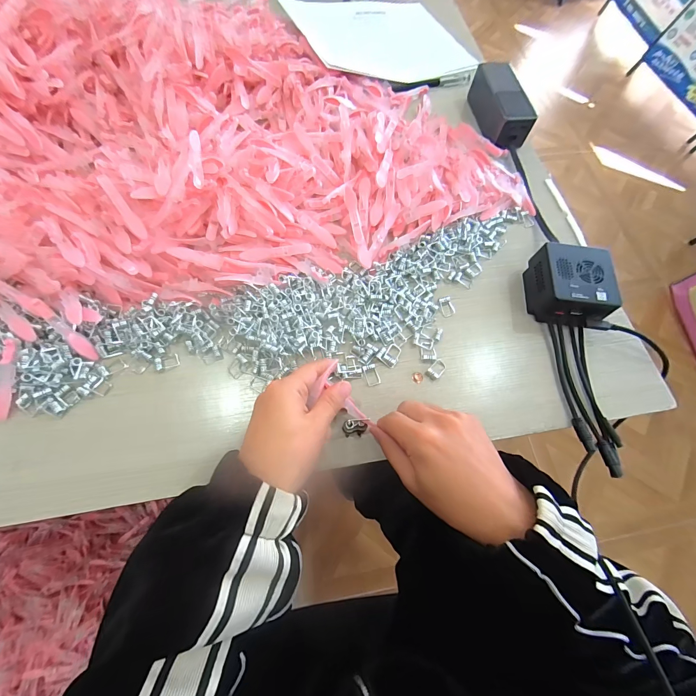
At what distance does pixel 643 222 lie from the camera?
1.417 m

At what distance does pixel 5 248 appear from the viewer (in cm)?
33.4

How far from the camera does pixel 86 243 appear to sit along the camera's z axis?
1.102 ft

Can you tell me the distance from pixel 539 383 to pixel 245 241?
362 millimetres

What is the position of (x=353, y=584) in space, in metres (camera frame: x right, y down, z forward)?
(0.016, 0.622, 0.859)

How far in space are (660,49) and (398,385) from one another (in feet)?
8.665

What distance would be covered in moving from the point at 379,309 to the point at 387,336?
0.034 meters

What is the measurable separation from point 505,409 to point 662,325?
1.367 m

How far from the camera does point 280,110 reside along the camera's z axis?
478 mm

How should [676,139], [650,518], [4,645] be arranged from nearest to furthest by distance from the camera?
[4,645] < [650,518] < [676,139]

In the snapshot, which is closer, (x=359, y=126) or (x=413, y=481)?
(x=413, y=481)

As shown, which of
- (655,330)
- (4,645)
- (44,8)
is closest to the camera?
(44,8)

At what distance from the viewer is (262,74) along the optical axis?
464 mm

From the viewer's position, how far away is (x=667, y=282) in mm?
1267

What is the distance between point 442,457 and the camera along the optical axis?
9.30 inches

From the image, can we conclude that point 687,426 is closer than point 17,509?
No

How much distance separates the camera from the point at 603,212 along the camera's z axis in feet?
4.587

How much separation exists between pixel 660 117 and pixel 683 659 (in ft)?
8.497

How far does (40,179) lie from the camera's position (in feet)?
1.187

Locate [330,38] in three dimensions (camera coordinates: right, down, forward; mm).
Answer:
(-31, -535, 565)

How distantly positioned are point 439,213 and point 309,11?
0.485m

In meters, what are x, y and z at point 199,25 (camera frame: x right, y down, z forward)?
(-0.201, -0.438, 0.443)

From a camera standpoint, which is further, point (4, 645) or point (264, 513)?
point (4, 645)
